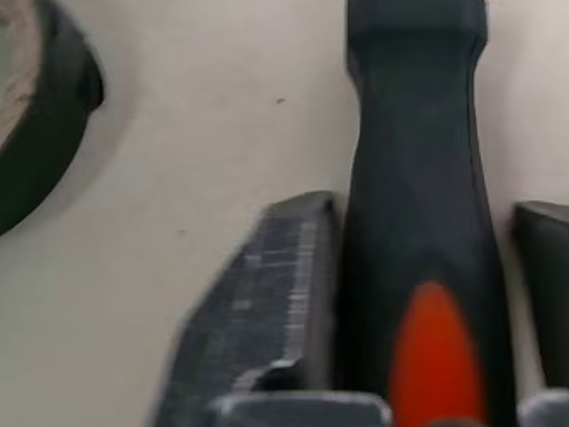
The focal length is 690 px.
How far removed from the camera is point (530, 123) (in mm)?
108

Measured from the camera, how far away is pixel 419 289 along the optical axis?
8.3 centimetres

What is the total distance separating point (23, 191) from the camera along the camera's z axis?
112 mm

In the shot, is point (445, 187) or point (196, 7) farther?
point (196, 7)

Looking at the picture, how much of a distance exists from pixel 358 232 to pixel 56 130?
0.051 m

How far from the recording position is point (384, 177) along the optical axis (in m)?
0.092

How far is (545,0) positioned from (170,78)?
0.213 feet

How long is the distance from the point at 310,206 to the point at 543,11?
5.5 cm

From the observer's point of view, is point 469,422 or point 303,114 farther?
point 303,114

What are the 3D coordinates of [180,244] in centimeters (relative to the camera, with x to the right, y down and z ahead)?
(-1.6, 0.5, 11.3)

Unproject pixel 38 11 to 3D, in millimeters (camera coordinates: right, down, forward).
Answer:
(-36, -30, 106)

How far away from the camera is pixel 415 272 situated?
0.084 meters

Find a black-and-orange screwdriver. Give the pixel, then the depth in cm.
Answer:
(415,133), 9.3 cm

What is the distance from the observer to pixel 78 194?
0.116 metres

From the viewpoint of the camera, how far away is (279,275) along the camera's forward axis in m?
0.076

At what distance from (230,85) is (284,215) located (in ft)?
0.110

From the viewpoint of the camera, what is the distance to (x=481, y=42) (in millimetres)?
97

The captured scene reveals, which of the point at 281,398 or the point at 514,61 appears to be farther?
the point at 514,61
